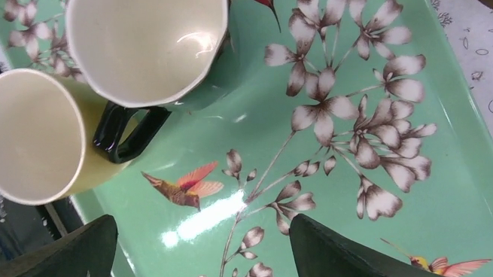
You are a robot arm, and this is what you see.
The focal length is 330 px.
To be in line with the tray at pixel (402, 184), the fingertips should slide 0.150m right.
From the look of it, the tray is 0.244m from the camera.
